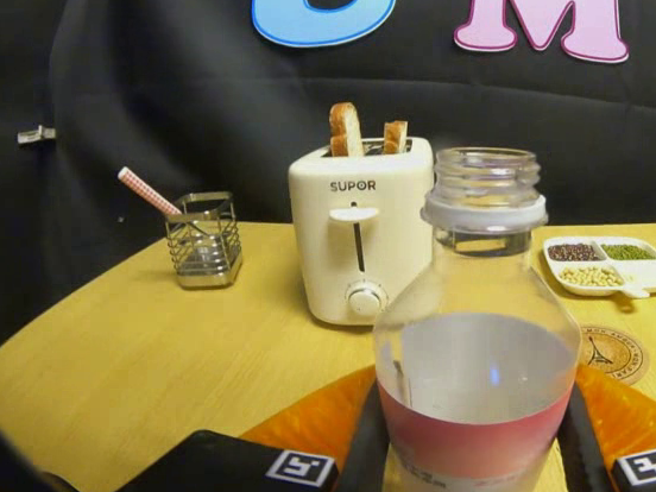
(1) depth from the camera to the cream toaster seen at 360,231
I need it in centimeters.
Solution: 30 centimeters
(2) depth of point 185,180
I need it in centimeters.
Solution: 72 centimeters
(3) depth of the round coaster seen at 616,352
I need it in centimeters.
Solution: 23 centimeters
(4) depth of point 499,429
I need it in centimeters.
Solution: 8 centimeters
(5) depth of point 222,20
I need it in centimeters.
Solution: 60 centimeters
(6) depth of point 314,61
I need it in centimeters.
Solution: 60 centimeters
